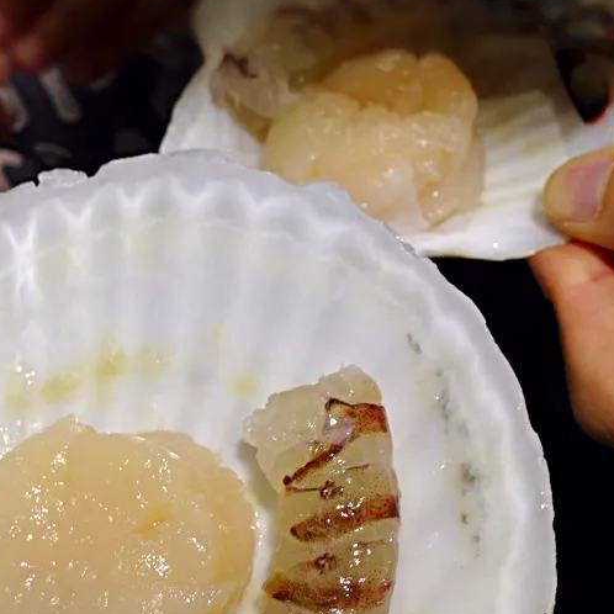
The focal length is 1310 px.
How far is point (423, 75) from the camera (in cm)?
29.4
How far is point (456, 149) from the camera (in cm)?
28.3
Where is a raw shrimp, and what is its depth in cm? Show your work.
Position in the image: (392, 83)
Endpoints: (244, 127), (610, 20)
Size in pixels = √((610 − 244)² + (127 − 20)²) = 381 px
Real size ≈ 8.5 cm
Distance = focal length × real size / size in pixels = 1310 × 8.5 / 381 = 29.2 cm
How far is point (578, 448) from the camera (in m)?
0.254
